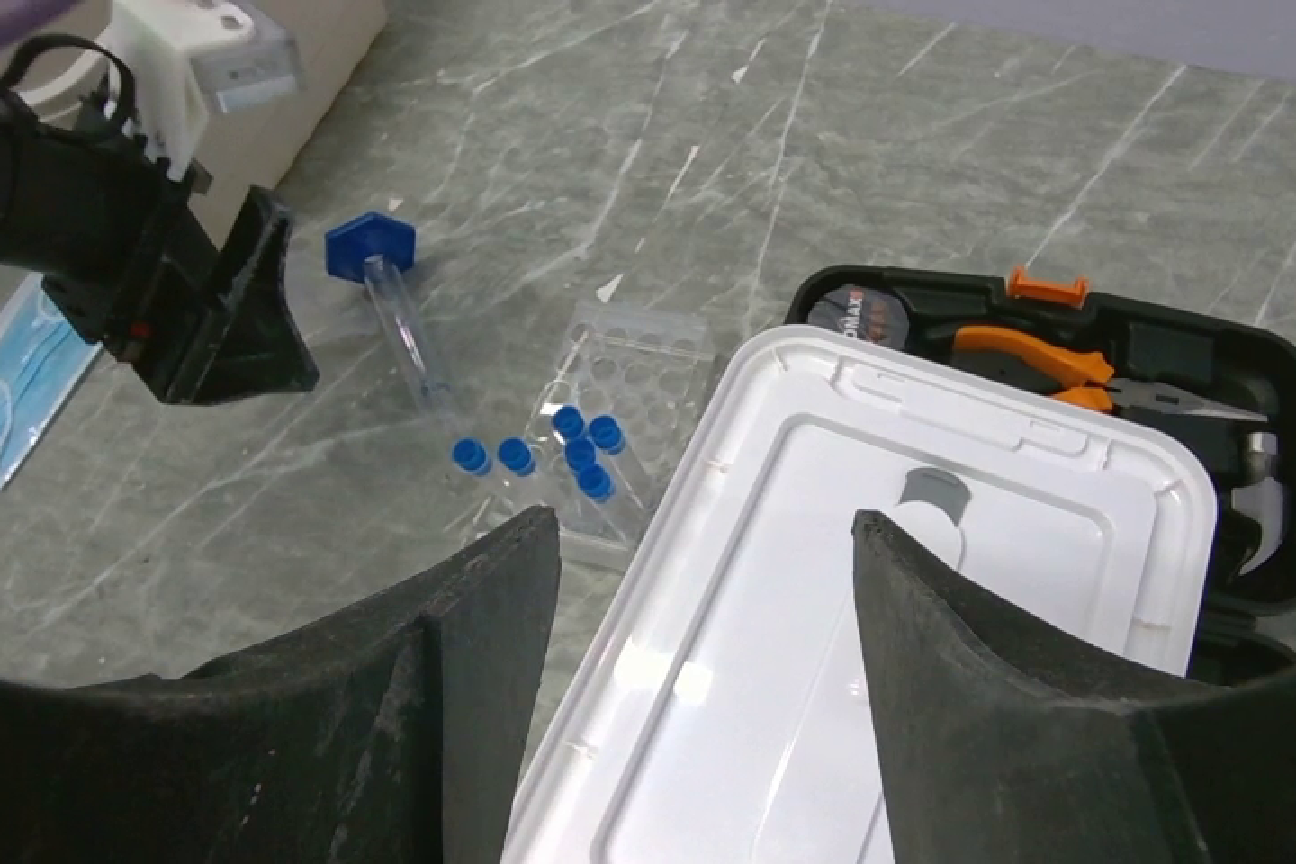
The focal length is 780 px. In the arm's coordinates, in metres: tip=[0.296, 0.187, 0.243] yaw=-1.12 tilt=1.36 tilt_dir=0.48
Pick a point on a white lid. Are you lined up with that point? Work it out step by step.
White lid: at (704, 764)
Going straight down, the gripper lands at: (787, 698)
Gap right in the picture ~ -0.035 m
Gap up in the picture ~ -0.025 m
Picture right, in the arm's axes = (cos(yaw), sin(yaw)) = (cos(-1.12), sin(-1.12)) = (0.436, -0.900)
Picture up, in the arm's axes = (-sin(yaw), cos(yaw)) = (0.900, 0.436)
Move = gap right * picture right + gap up * picture up = -0.035 * (0.436, -0.900) + (-0.025) * (0.900, 0.436) = (-0.038, 0.021) m
Goal = tip + move = (0.296, 0.187) + (-0.038, 0.021) = (0.258, 0.208) m
Distance to move = sqrt((-0.038)**2 + 0.021**2) = 0.043 m
Lined up (within 0.02 m)? 0.043 >= 0.02, so no
